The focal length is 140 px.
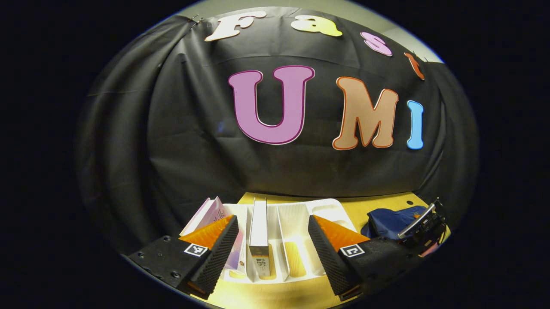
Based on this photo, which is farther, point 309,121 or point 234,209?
point 309,121

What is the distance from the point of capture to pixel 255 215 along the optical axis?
0.839 feet

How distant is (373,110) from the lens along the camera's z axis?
0.397 metres

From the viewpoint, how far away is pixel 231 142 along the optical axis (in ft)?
1.801

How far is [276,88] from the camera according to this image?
1.377ft

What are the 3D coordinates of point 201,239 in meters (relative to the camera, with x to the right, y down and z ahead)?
(-0.062, 0.079, 0.082)

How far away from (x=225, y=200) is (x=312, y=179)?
475 mm

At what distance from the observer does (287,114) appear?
1.415ft

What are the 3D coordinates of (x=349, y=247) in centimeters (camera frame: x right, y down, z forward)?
(5.1, 7.2, 6.4)

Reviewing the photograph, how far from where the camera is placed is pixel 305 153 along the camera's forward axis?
0.512 m

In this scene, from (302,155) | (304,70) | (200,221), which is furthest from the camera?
(302,155)

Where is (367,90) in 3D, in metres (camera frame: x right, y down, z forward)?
(0.340, -0.278, 0.370)

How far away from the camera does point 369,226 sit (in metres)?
0.372

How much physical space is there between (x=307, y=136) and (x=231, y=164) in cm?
36.6

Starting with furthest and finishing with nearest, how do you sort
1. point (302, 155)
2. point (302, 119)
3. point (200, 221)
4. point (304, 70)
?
point (302, 155)
point (302, 119)
point (304, 70)
point (200, 221)

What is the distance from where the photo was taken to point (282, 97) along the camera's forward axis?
1.330ft

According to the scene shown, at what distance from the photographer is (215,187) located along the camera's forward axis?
2.099ft

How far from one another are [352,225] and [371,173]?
37.2 centimetres

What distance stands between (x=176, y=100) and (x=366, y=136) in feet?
2.597

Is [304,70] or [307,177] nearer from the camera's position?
[304,70]

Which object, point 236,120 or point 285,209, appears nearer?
point 285,209

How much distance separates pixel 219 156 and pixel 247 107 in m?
0.285

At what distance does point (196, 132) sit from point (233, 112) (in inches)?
7.93
